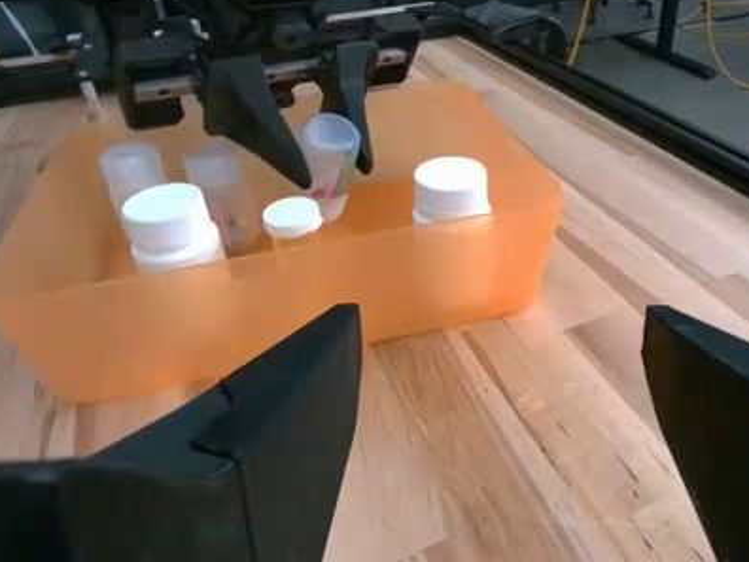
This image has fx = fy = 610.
Which way is the bin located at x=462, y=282 from the fingertips, left or right, and how far? Report lengths in mm. Number only. Count right as positive. Answer: -7
Relative to the gripper, how far over to the left or right is the white-capped bottles? Report lengths in mm. Number only. Count right as positive. Answer: -13
What forward distance along the gripper's pointing direction separates the fingertips from the bin? Report lengths in mm. Number only. Answer: 160
Please tell me the depth of the white-capped bottles as seen from the camera. Report lengths in mm. Number only. Answer: 280
